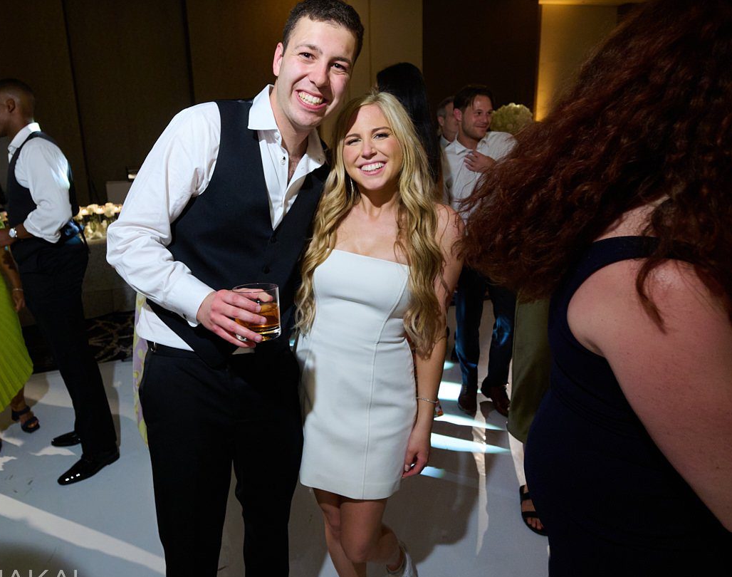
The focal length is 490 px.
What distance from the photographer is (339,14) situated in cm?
128

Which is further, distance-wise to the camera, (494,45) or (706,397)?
(494,45)

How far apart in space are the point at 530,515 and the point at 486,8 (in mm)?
9731

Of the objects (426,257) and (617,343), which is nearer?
(617,343)

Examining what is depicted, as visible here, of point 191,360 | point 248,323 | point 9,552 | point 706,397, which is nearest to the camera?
point 706,397

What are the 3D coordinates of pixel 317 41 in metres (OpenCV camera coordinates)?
(-0.13, -0.65, 1.27)

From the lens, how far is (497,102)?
385 inches

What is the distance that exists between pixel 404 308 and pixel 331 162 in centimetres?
53

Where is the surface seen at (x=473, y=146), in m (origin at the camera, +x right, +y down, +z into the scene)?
(0.70, -0.93, 3.23)

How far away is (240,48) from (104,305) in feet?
17.3

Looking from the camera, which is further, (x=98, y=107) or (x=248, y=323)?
(x=98, y=107)

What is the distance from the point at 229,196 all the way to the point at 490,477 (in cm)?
189

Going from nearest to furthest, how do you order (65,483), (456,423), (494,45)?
(65,483), (456,423), (494,45)

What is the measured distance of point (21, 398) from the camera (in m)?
2.82

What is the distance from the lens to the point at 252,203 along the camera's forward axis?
1.26 meters

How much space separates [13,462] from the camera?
2501mm

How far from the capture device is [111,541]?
1990mm

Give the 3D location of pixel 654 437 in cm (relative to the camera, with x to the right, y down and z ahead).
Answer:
(42, 22, 73)

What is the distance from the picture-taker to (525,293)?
95 cm

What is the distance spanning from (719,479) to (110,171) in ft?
28.7

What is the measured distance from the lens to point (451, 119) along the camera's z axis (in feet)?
12.8

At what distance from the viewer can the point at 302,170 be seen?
140 centimetres

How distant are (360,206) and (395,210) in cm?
11
